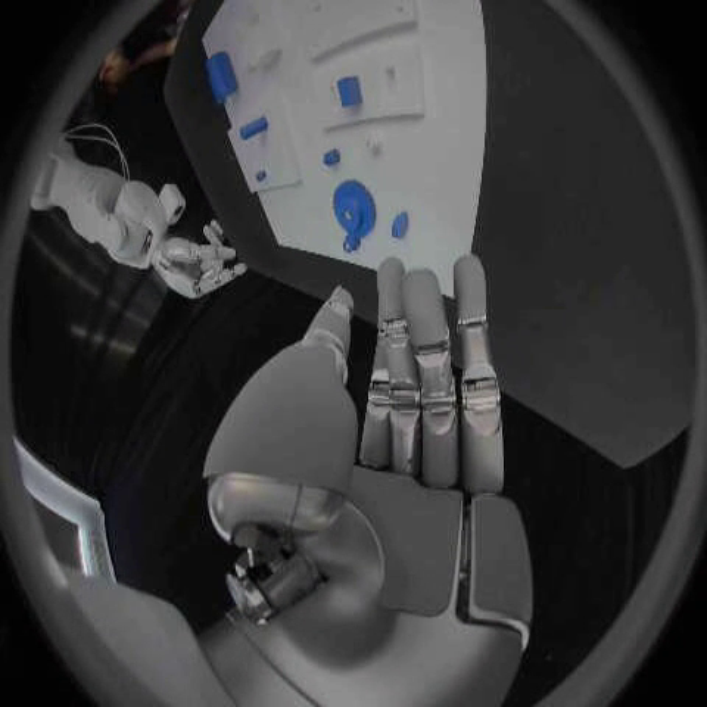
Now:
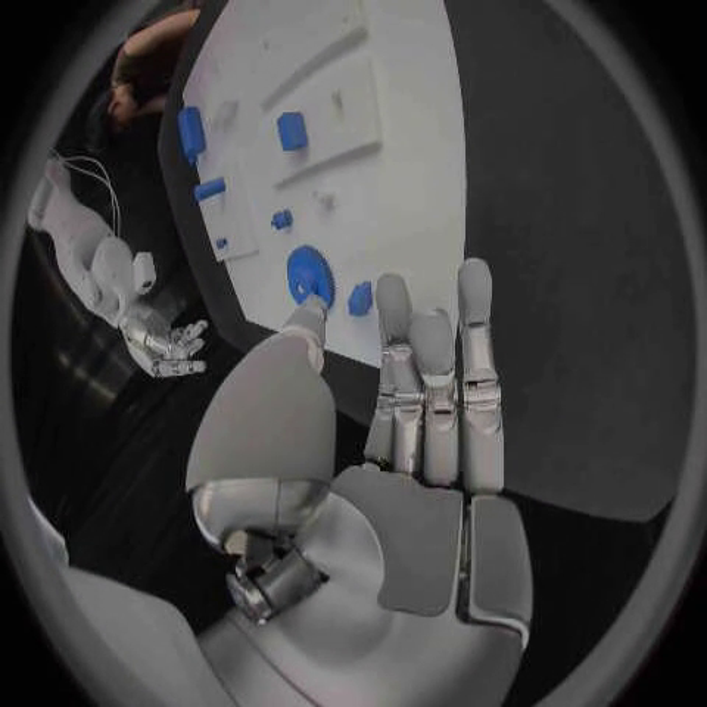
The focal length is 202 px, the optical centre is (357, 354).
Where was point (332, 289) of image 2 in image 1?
[374, 217]
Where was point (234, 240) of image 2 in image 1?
[275, 173]
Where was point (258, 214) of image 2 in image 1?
[303, 151]
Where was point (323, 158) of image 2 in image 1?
[374, 116]
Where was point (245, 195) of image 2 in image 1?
[290, 134]
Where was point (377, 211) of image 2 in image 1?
[418, 162]
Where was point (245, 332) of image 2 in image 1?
[277, 256]
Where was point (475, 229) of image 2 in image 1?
[491, 186]
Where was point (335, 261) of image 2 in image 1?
[378, 196]
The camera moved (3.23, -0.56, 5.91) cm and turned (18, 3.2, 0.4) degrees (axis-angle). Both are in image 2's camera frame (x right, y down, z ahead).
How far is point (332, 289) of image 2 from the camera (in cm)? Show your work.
Match in image 1: (374, 217)
Lens distortion: too large to triangulate
Depth ≈ 20.2 cm
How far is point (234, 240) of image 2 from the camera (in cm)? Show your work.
Match in image 1: (275, 173)
Lens distortion: too large to triangulate
Depth ≈ 23.6 cm
